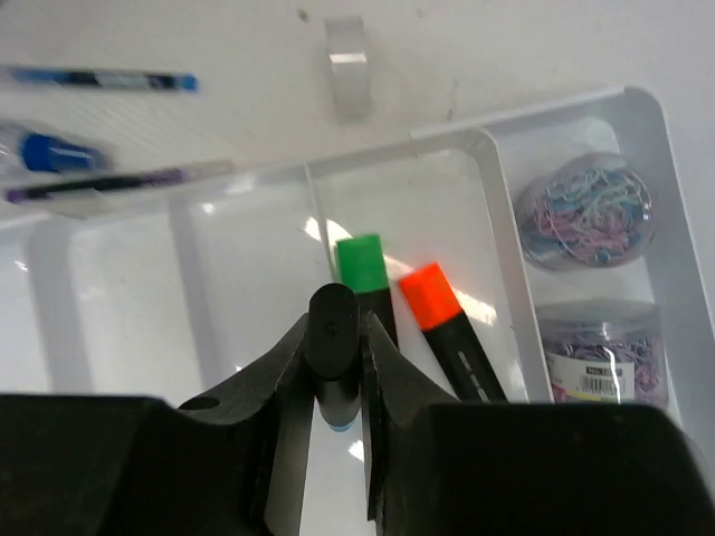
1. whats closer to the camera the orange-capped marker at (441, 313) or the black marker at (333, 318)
the black marker
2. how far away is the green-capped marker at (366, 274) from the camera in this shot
24.8 centimeters
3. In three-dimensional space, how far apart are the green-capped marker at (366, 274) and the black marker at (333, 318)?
13.7 centimeters
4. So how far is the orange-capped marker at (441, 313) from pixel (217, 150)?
16.9 centimeters
